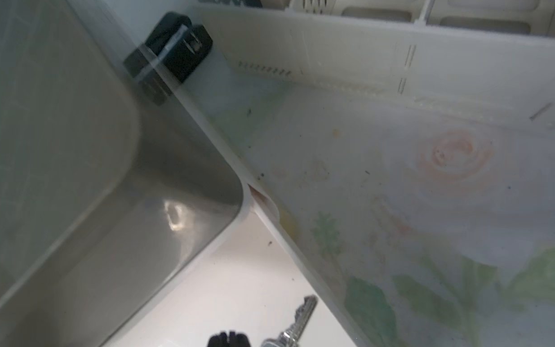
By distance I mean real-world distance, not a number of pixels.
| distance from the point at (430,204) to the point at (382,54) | 111 mm |
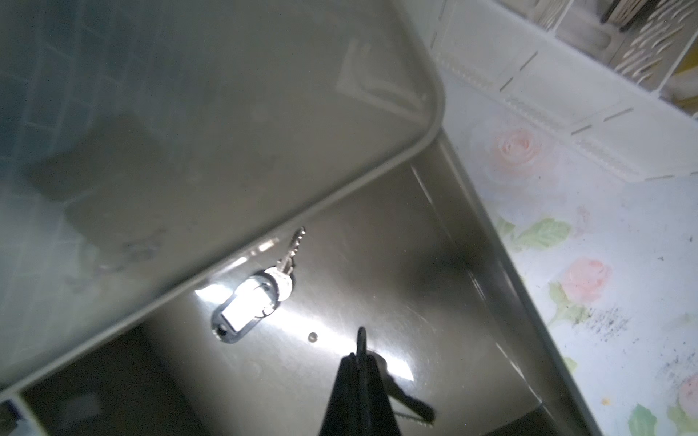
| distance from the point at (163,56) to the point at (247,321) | 122 mm |
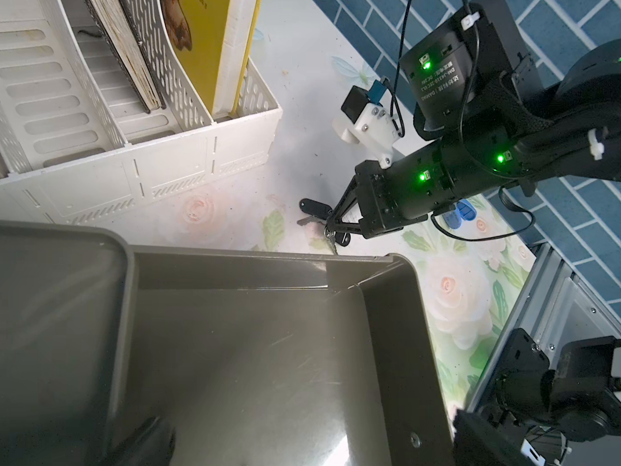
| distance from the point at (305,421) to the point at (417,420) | 66 mm |
